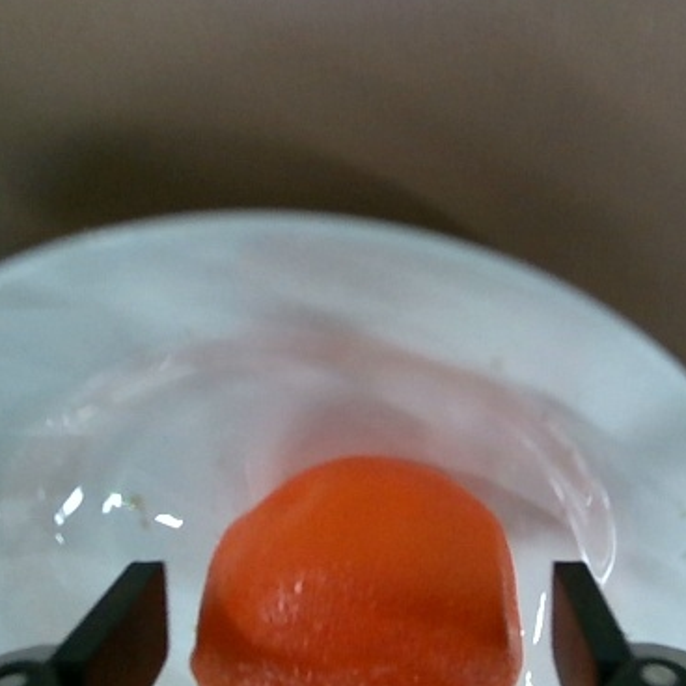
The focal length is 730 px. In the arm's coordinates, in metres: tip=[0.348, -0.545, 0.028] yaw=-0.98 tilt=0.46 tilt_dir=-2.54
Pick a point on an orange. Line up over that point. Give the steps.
Orange: pixel (358, 603)
Spot straight below the gripper: (364, 484)
Gap right in the picture: about 0.001 m
Gap up in the picture: about 0.022 m, after correcting for the viewing angle (in raw pixels, the point is below the landing spot)
Picture right, in the arm's axes = (cos(yaw), sin(yaw)) = (cos(-0.98), sin(-0.98)) = (0.557, -0.830)
Picture up, in the arm's axes = (-sin(yaw), cos(yaw)) = (0.830, 0.557)
Move = gap right * picture right + gap up * picture up = 0.001 * (0.557, -0.830) + 0.022 * (0.830, 0.557) = (0.019, 0.011) m
Target = tip + move = (0.348, -0.545) + (0.019, 0.011) = (0.367, -0.534) m
Distance to move = sqrt(0.019^2 + 0.011^2) = 0.022 m
Already lined up (within 0.02 m)? 0.022 >= 0.02, so no
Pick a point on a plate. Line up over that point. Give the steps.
Plate: pixel (28, 397)
Spot straight below the gripper: (364, 484)
Gap right in the picture: about -0.070 m
Gap up in the picture: about 0.042 m
Picture right, in the arm's axes = (cos(yaw), sin(yaw)) = (cos(-0.98), sin(-0.98)) = (0.557, -0.830)
Picture up, in the arm's axes = (-sin(yaw), cos(yaw)) = (0.830, 0.557)
Move = gap right * picture right + gap up * picture up = -0.070 * (0.557, -0.830) + 0.042 * (0.830, 0.557) = (-0.004, 0.081) m
Target = tip + move = (0.348, -0.545) + (-0.004, 0.081) = (0.344, -0.464) m
Distance to move = sqrt((-0.004)^2 + 0.081^2) = 0.081 m
Already lined up (within 0.02 m)? 0.081 >= 0.02, so no
